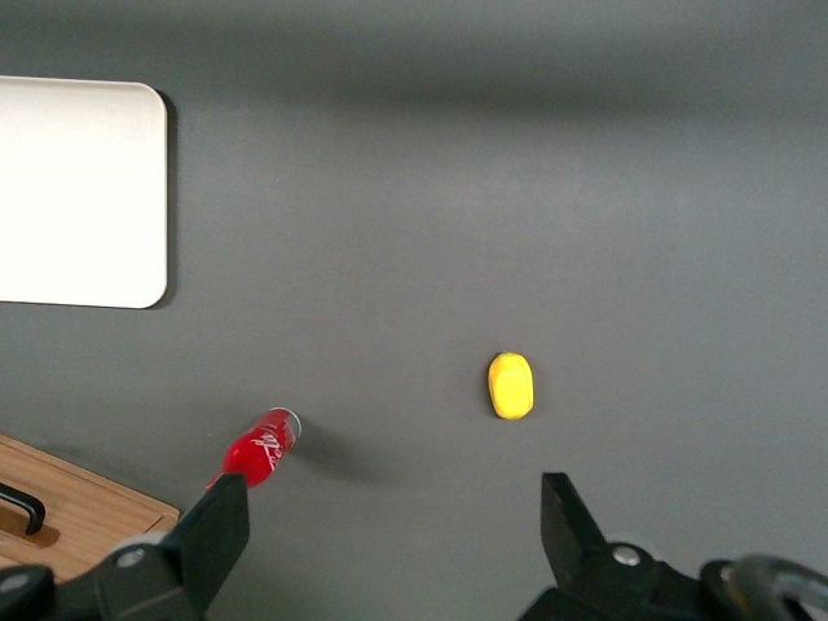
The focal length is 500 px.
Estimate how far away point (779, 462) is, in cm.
62.6
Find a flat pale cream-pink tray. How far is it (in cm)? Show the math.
Pixel: (78, 194)
Edge pixels: (84, 80), (84, 305)
Apparent size = 305 - 80 = 225 px
Physical size: about 26.9 cm
Distance from the camera = focal length * physical size / apparent size = 500 * 26.9 / 225 = 59.8 cm
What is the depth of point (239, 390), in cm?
62.4
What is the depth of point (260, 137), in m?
0.590
